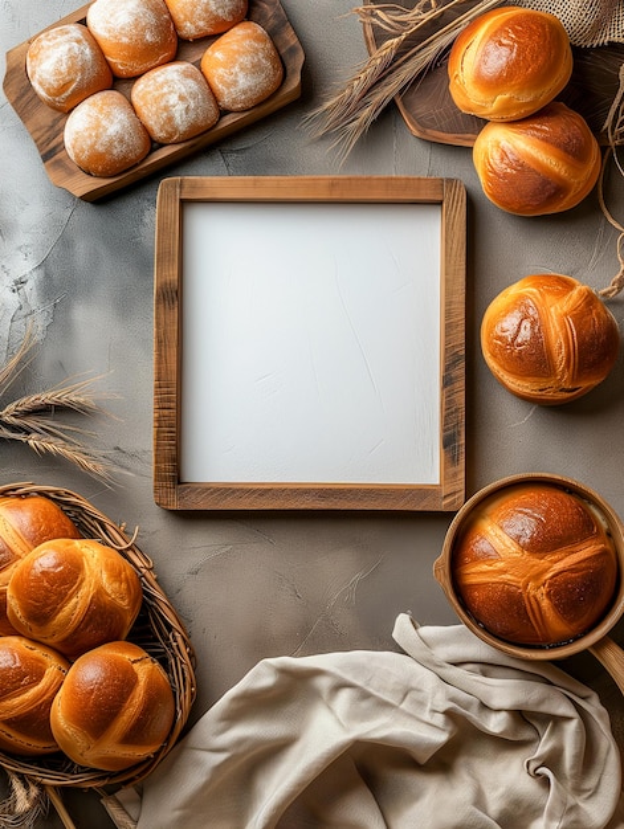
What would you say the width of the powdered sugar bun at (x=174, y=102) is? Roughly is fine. Around 6 centimeters.
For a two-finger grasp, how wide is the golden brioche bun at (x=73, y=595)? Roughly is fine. Around 9 centimeters.
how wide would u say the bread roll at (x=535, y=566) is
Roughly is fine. Around 11 centimeters.
